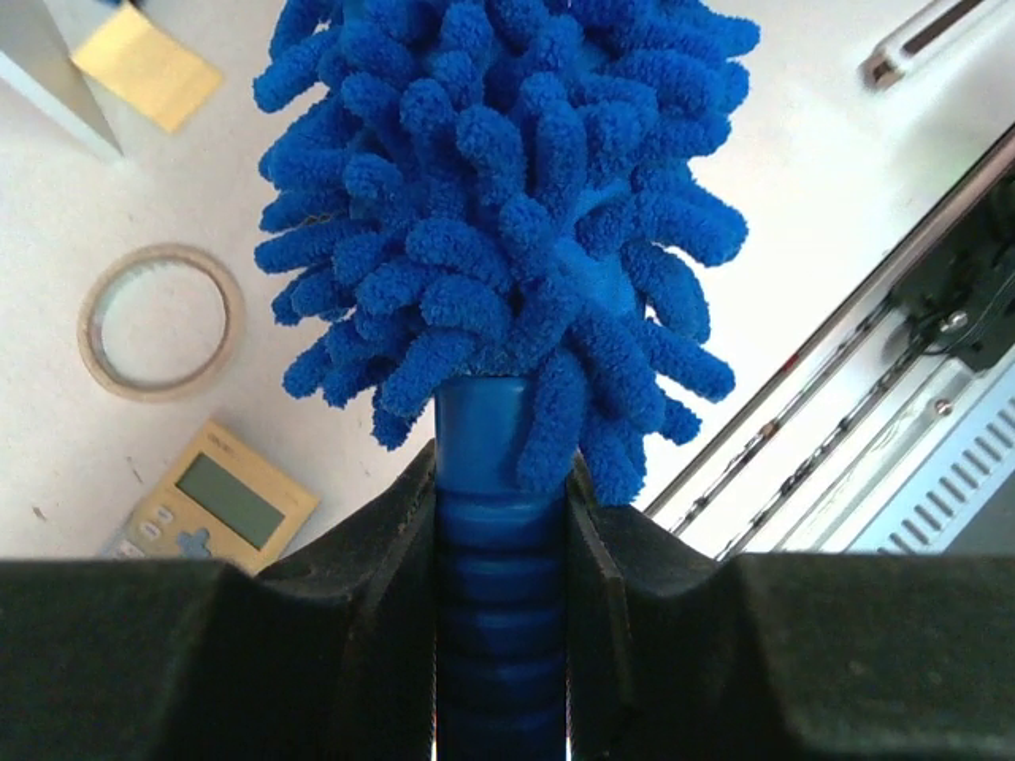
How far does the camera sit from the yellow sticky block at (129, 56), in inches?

15.1 in

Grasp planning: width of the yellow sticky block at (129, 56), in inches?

2.0 in

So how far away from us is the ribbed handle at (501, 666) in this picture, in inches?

4.1 in

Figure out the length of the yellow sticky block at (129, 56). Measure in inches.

3.0 in

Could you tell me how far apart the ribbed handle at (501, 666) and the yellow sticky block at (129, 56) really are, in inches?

17.4 in

